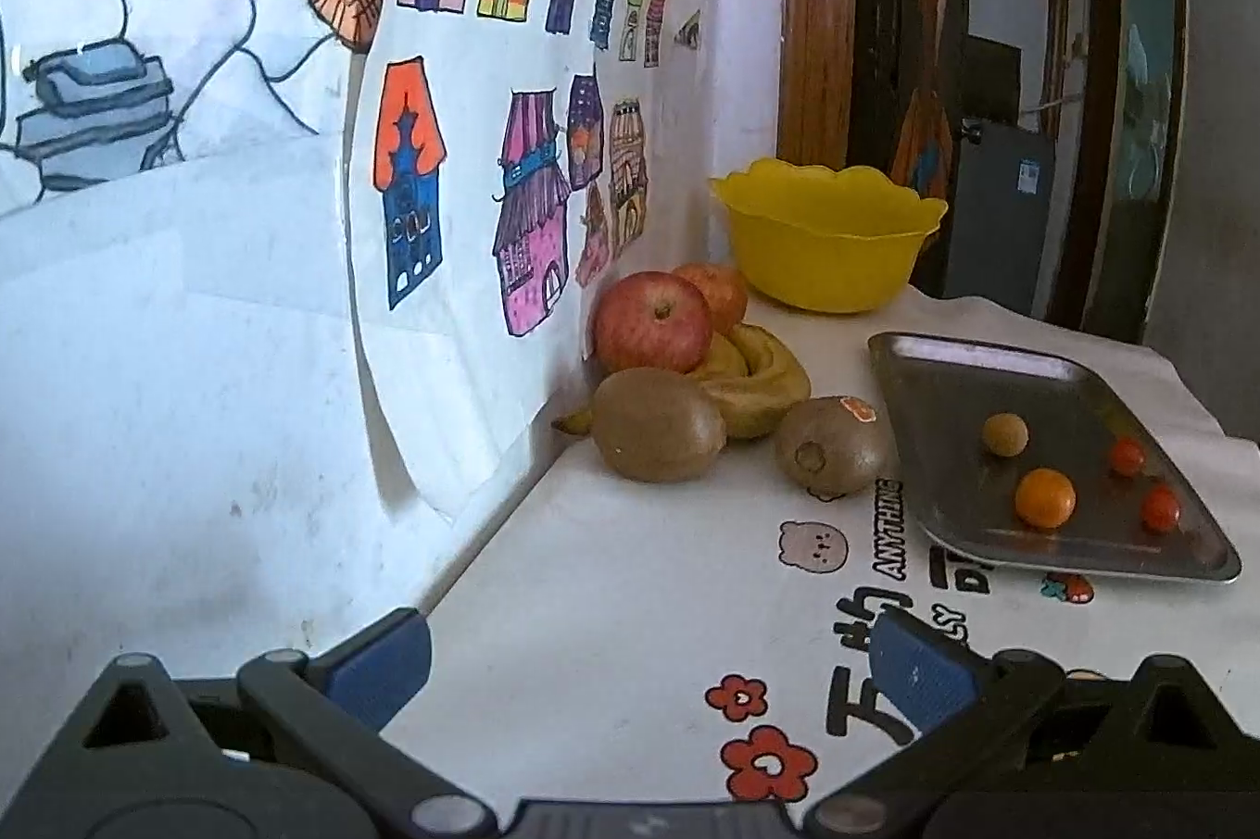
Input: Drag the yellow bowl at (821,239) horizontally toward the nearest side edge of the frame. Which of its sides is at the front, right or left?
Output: Right.
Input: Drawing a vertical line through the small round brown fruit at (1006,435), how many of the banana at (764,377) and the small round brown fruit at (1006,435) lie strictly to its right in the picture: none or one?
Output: None.
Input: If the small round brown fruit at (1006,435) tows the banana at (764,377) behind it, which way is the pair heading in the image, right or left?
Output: Right.
